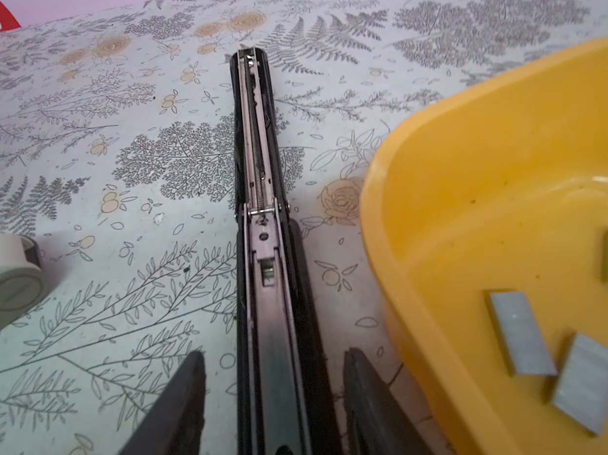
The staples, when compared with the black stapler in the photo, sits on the right.
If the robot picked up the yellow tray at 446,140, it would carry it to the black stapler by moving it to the left in the frame.
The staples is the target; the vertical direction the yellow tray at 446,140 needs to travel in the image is down.
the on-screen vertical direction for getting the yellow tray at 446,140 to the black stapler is down
